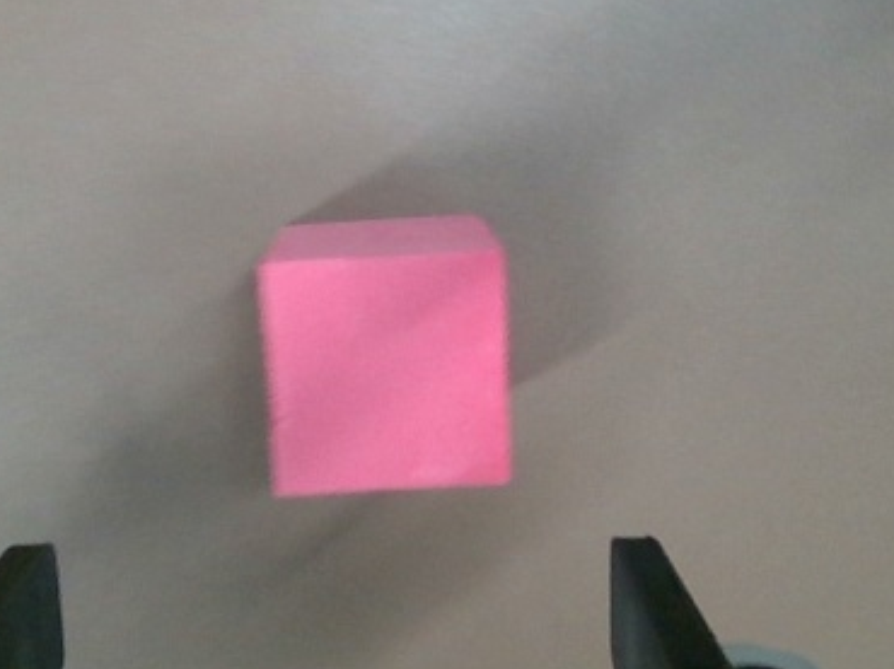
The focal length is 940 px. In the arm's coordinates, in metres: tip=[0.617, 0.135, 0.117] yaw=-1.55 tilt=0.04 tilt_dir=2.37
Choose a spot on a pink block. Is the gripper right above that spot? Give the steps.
Pink block: at (380, 310)
Spot straight below the gripper: (360, 417)
Error right in the image: about 0.005 m
Error up in the image: about 0.027 m
Image right, in the arm's axes = (cos(yaw), sin(yaw)) = (cos(-1.55), sin(-1.55)) = (0.021, -1.000)
Image up, in the arm's axes = (-sin(yaw), cos(yaw)) = (1.000, 0.021)
Move = error right * image right + error up * image up = 0.005 * (0.021, -1.000) + 0.027 * (1.000, 0.021) = (0.027, -0.004) m
Goal = tip + move = (0.617, 0.135) + (0.027, -0.004) = (0.644, 0.131) m
Length of the move = sqrt(0.027^2 + (-0.004)^2) = 0.027 m
Lined up (within 0.02 m)? 0.027 >= 0.02, so no
